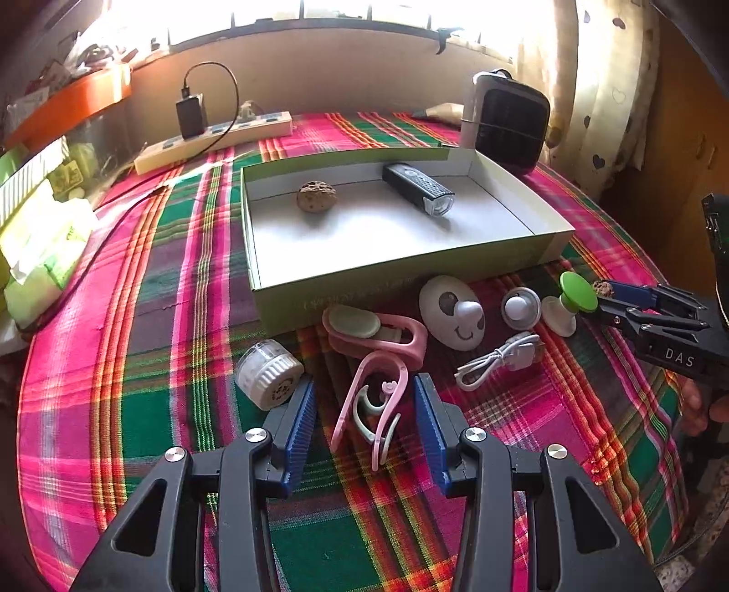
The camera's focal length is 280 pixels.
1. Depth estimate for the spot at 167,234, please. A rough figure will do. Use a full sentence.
In this image, the depth of the spot at 167,234 is roughly 191 mm.
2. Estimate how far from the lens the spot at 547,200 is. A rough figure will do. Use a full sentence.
Relative to the camera, the spot at 547,200 sits at a depth of 285 mm.
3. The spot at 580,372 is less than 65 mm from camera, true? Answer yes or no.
no
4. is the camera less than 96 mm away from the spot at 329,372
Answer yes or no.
no
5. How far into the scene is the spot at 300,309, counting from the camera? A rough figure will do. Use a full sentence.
The spot at 300,309 lies at roughly 133 mm from the camera.
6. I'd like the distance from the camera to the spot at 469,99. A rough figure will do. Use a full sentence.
The camera is separated from the spot at 469,99 by 253 mm.
